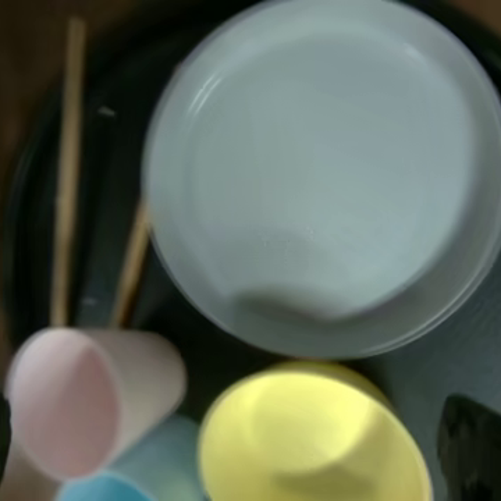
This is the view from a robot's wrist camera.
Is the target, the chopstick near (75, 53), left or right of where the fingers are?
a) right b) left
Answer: b)
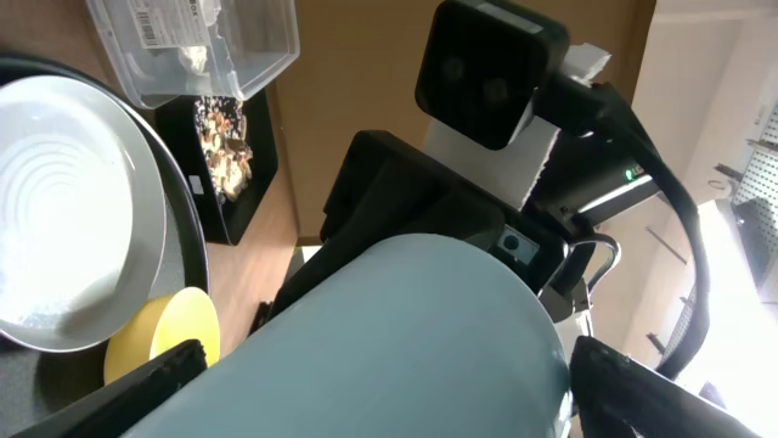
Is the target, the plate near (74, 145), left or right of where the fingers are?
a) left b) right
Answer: a)
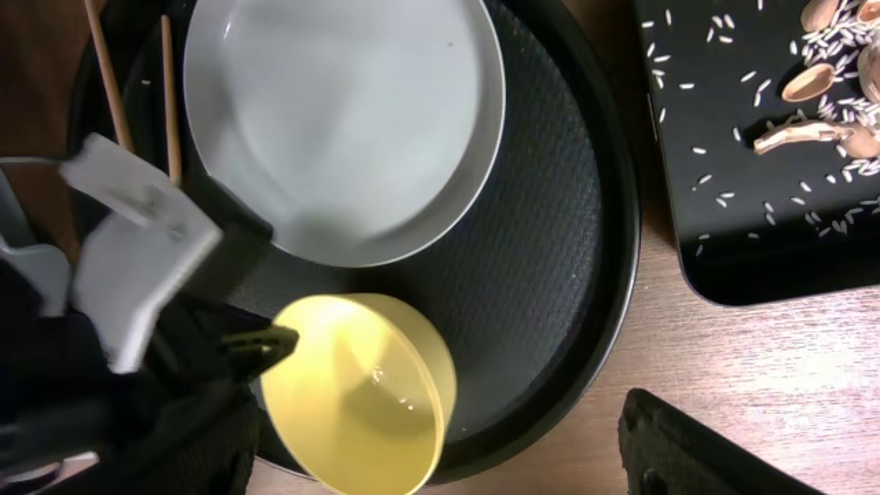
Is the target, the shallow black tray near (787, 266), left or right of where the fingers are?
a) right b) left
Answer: a)
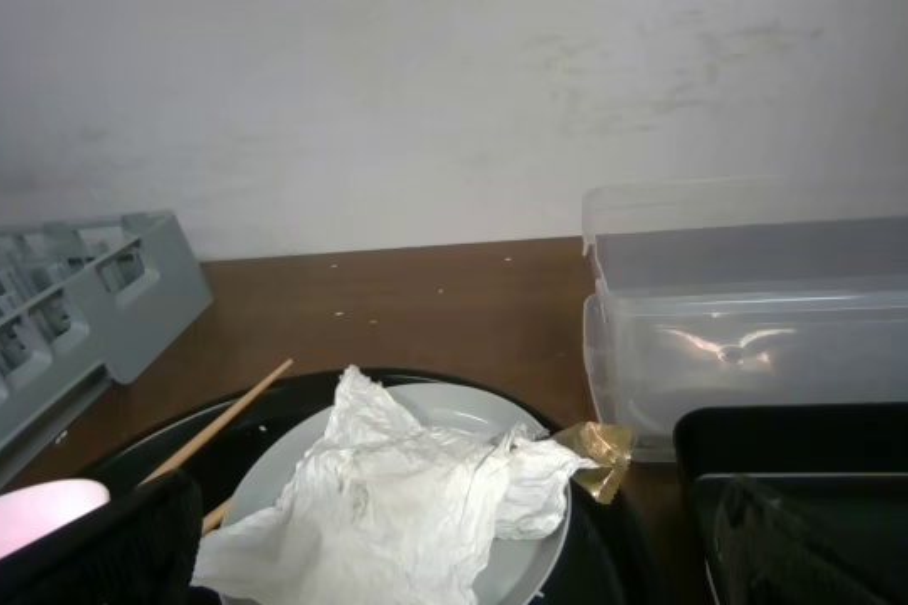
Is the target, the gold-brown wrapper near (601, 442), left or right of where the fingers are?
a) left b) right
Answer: b)
